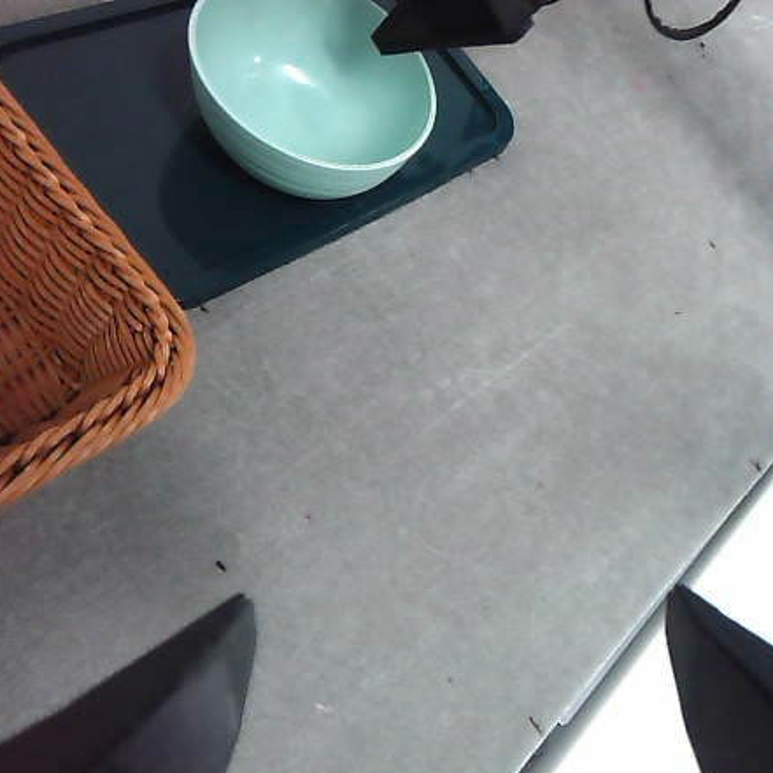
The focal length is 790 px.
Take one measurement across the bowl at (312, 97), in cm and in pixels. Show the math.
Physical size: about 11.7 cm
Edges: (197, 99), (437, 99)
Apparent size = 437 - 197 = 240 px
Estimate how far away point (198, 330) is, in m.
0.372
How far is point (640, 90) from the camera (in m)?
0.585
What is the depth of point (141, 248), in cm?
37.0
